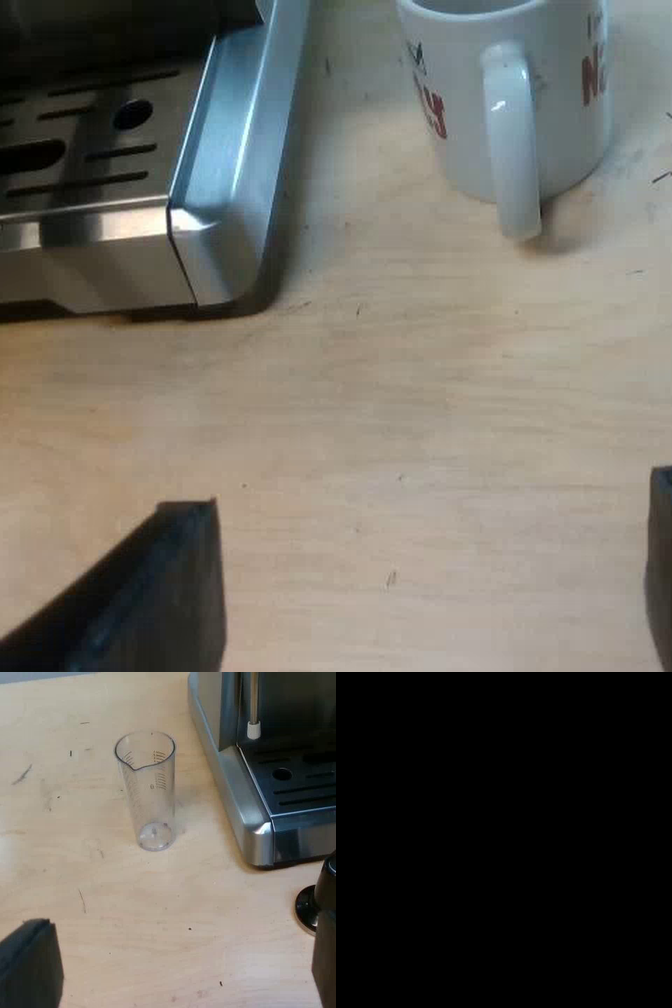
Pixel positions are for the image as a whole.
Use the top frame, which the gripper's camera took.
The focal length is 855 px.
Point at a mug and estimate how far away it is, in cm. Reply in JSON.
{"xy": [514, 84], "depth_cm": 29.8}
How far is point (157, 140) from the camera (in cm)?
36.0
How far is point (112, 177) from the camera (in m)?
0.354
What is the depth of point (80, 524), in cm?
33.1
